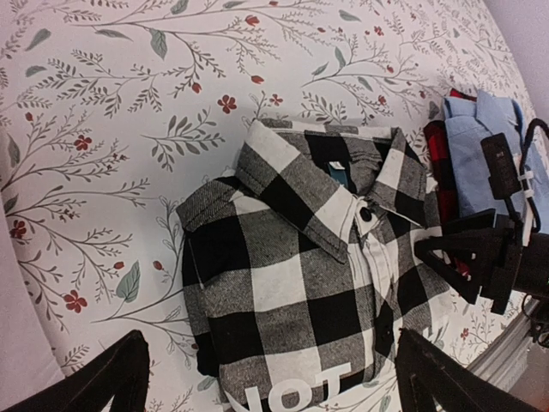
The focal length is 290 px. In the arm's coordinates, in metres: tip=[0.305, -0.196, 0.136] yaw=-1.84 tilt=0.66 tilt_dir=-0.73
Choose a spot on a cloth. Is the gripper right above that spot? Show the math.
Cloth: pixel (304, 276)
Spot straight below the gripper: (225, 299)
Offset right in the image: about 0.053 m
Offset up in the image: about 0.015 m
Image right, in the arm's axes = (cos(yaw), sin(yaw)) = (cos(-1.84), sin(-1.84)) = (-0.266, -0.964)
Image up, in the arm's axes = (-sin(yaw), cos(yaw)) = (0.964, -0.266)
Move = offset right * image right + offset up * image up = 0.053 * (-0.266, -0.964) + 0.015 * (0.964, -0.266) = (0.000, -0.055) m
New position = tip + move = (0.305, -0.196) + (0.000, -0.055) = (0.305, -0.251) m
Length of the move = sqrt(0.000^2 + (-0.055)^2) = 0.055 m
Lined up (within 0.02 m)? 0.055 >= 0.02, so no
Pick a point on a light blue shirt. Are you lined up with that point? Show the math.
Light blue shirt: pixel (489, 116)
Spot straight below the gripper: (225, 299)
Offset right in the image: about 0.297 m
Offset up in the image: about 0.178 m
Image right, in the arm's axes = (cos(yaw), sin(yaw)) = (cos(-1.84), sin(-1.84)) = (-0.266, -0.964)
Image up, in the arm's axes = (-sin(yaw), cos(yaw)) = (0.964, -0.266)
Move = offset right * image right + offset up * image up = 0.297 * (-0.266, -0.964) + 0.178 * (0.964, -0.266) = (0.093, -0.334) m
New position = tip + move = (0.305, -0.196) + (0.093, -0.334) = (0.398, -0.530) m
Length of the move = sqrt(0.093^2 + (-0.334)^2) = 0.347 m
Lined up (within 0.02 m)? 0.347 >= 0.02, so no
